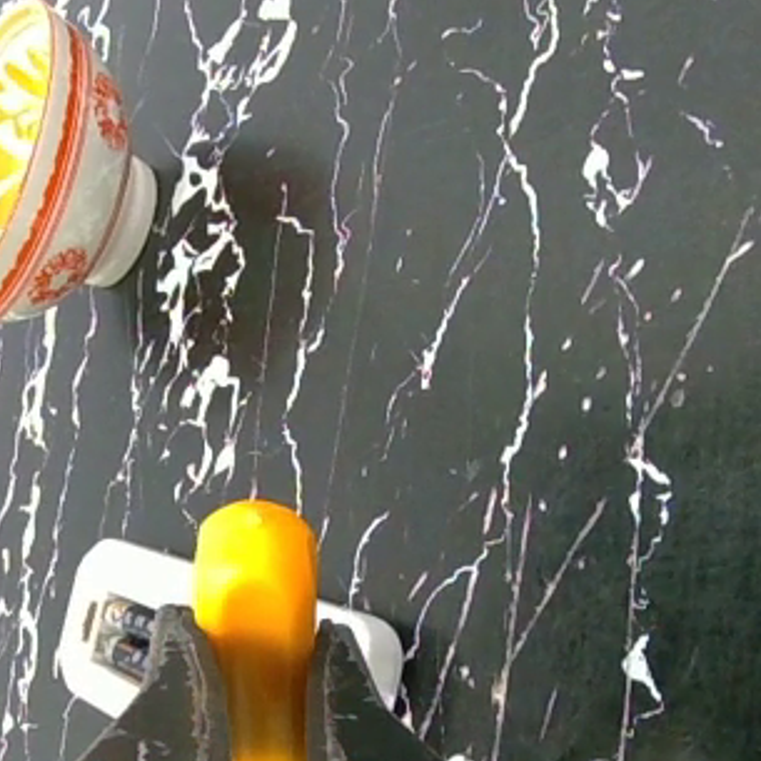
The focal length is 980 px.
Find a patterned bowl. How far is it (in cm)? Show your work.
Pixel: (33, 210)
Opposite edges: (4, 321), (83, 35)
Apparent size = sqrt((83 - 4)**2 + (321 - 35)**2) = 297 px
True size ~ 9.5 cm
Distance from the camera = focal length * true size / apparent size = 980 * 9.5 / 297 = 31.3 cm
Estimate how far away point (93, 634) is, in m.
0.284
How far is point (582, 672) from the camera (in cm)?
18.3
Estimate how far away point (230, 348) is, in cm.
29.7
